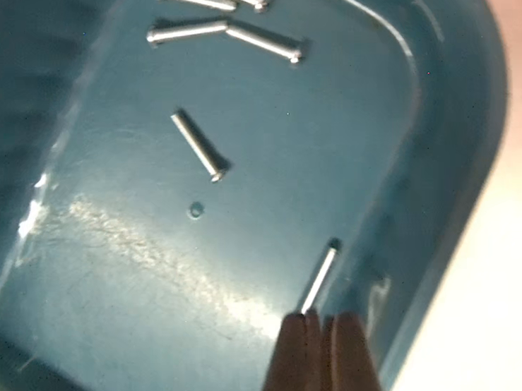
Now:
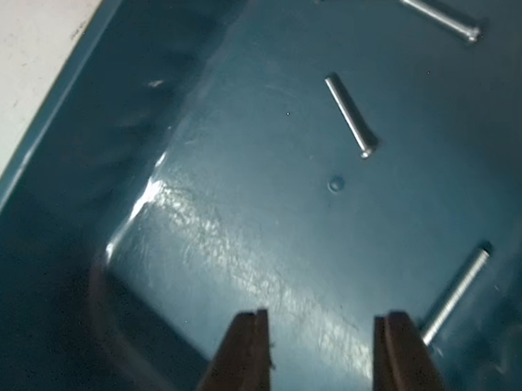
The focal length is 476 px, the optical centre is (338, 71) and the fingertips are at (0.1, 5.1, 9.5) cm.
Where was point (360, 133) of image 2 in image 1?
[210, 159]
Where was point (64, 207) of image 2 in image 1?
out of view
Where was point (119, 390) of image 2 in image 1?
out of view
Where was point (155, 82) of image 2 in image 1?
[3, 144]
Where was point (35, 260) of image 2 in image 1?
out of view
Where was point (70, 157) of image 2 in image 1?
out of view
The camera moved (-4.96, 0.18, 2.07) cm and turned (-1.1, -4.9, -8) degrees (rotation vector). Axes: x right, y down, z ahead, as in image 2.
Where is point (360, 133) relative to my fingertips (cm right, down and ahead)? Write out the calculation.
Same point in image 1: (210, 159)
Lens distortion: small
Without the rotation = (210, 159) rotated by (1.1, 4.9, 8) degrees = (243, 133)
Shift in x = 243 − 360 = -117 px
Pixels from centre = 243 − 338 = -95 px
Depth = (focal length × move right − pixels from centre × move ahead) ÷ shift = (476 × (-4.96) − (-95) × 2.07) ÷ (-117) = (-2360.96 − (-196.65)) ÷ (-117) = -2164.31 ÷ (-117) = 18.5 cm
Right of the camera = (x − centre x) × depth ÷ focal length = (360 − 338) × 18.5 ÷ 476 = 0.9 cm
Down from the camera = (y − centre y) × depth ÷ focal length = (133 − 71) × 18.5 ÷ 476 = 2.4 cm
From the fingertips = (right, down, depth) − fingertips = (0.9, 2.4, 18.5) − (0.1, 5.1, 9.5) = (0.8, -2.7, 9.0) cm
Between the fingers? no
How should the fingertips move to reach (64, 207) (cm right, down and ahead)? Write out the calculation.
Same point in image 1: out of view, so can't triangulate
Depth ≈ 17.2 cm
Right of the camera ≈ -9.9 cm
Down from the camera ≈ 4.6 cm
From the fingertips = (right, down, depth) − fingertips = (-9.9, 4.6, 17.2) − (0.1, 5.1, 9.5) = (-10.0, -0.5, 7.7) cm
Between the fingers? no
